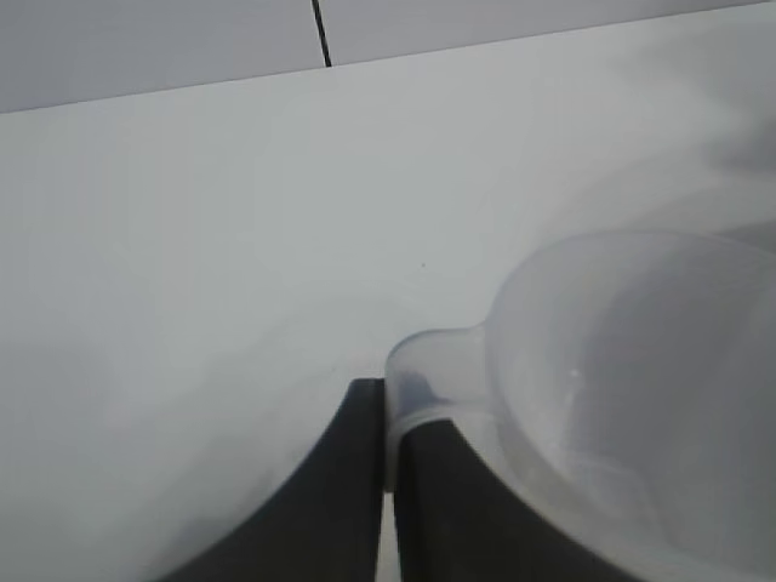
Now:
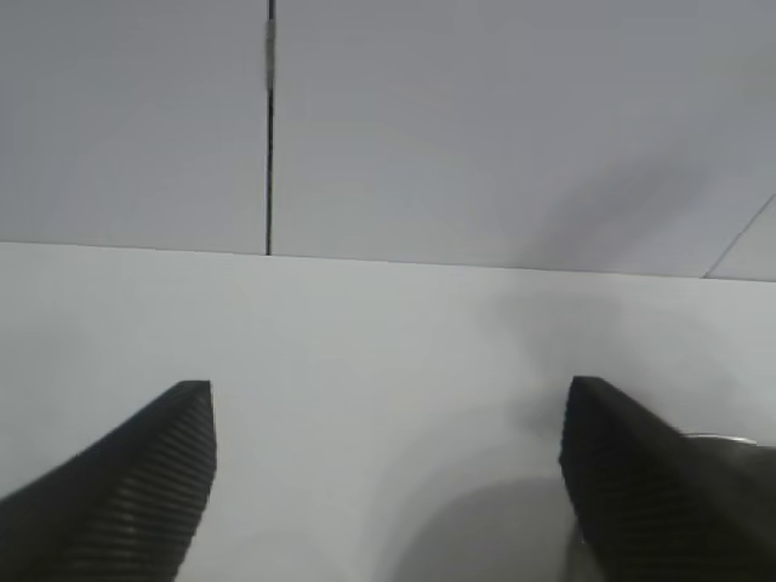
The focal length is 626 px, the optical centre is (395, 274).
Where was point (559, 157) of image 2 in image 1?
out of view
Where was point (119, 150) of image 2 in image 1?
out of view
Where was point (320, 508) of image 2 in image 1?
[498, 303]
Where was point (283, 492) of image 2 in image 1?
[440, 292]
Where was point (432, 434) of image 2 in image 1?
[646, 201]
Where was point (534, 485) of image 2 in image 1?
out of view
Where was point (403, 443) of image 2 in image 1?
[603, 216]
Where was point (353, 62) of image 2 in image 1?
out of view
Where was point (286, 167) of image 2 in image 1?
out of view
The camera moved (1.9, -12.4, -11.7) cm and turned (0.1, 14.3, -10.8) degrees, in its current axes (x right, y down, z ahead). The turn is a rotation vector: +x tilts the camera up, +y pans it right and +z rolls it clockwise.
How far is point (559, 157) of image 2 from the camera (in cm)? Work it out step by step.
In image 1: out of view, so can't triangulate
Depth ~ 47.5 cm
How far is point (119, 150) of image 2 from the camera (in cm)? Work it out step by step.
In image 1: out of view, so can't triangulate
Depth ~ 42.7 cm
